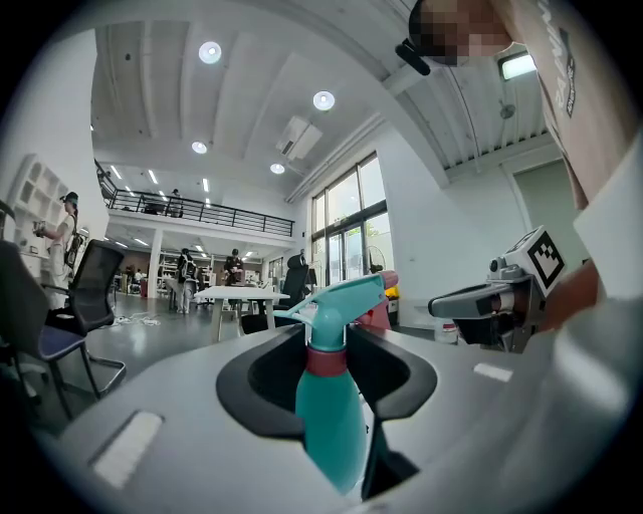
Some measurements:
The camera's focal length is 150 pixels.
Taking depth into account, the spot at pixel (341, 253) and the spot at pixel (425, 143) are 3.50m apart.
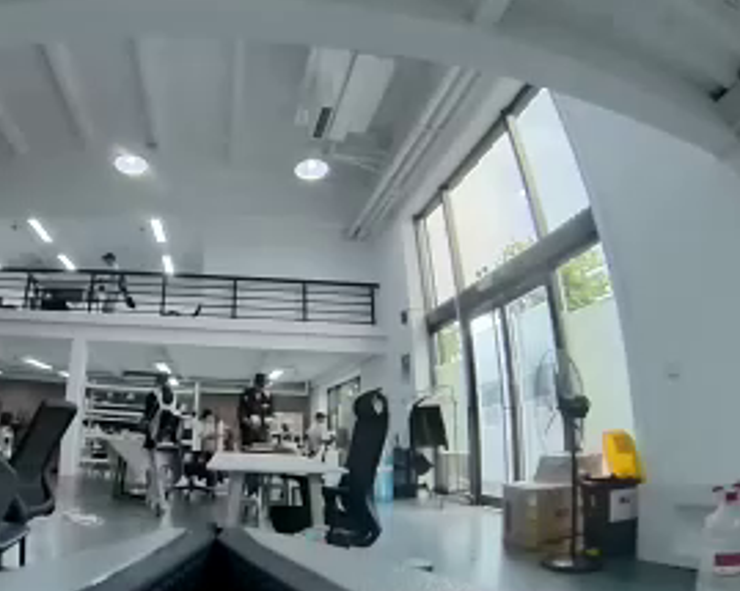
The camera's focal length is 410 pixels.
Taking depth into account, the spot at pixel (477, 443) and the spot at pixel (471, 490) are 0.57m apart.
